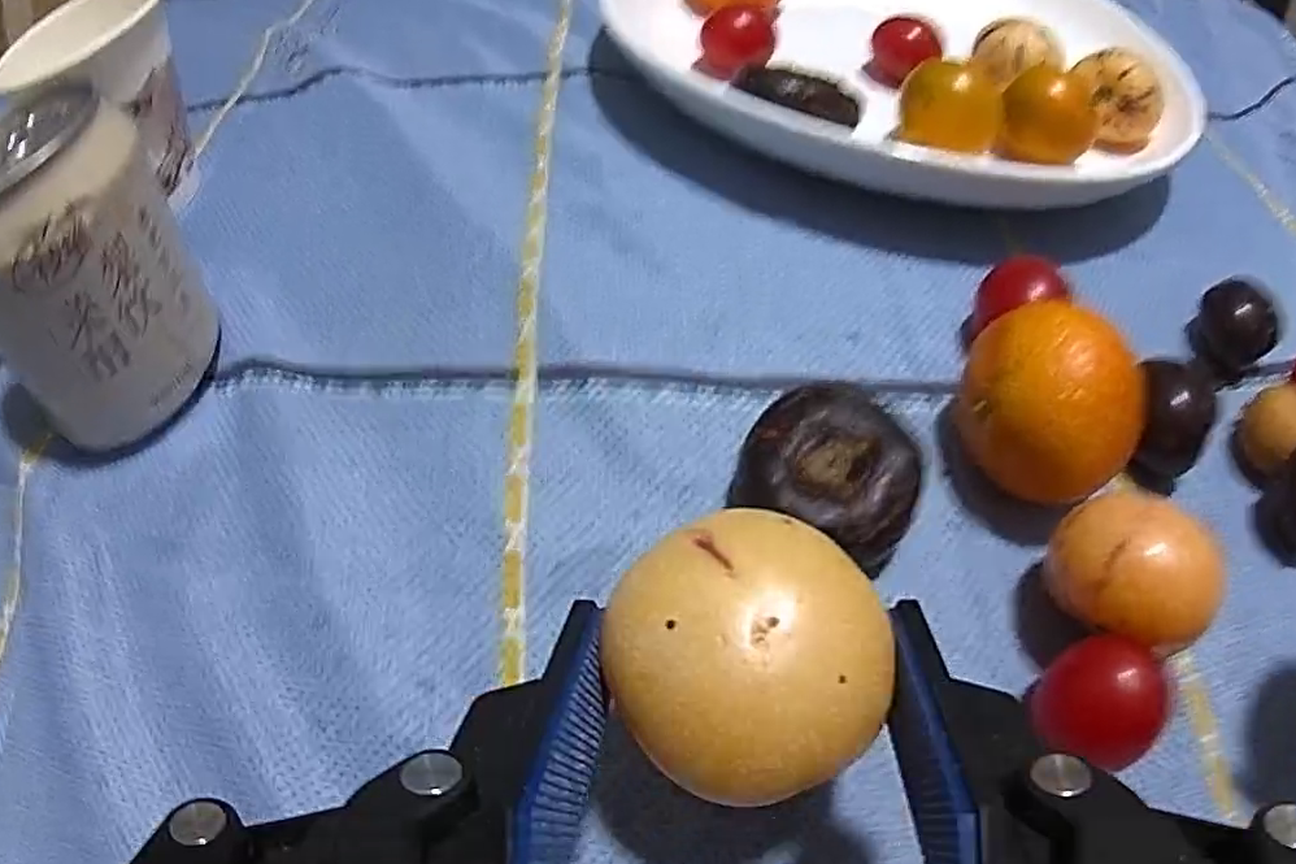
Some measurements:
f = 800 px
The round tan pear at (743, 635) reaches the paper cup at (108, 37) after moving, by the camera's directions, 199 mm left, 149 mm up and 70 mm forward.
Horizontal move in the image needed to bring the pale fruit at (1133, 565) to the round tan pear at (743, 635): left.
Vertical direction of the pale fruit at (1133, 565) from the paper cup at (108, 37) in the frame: down
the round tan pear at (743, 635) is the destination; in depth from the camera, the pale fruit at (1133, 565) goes closer
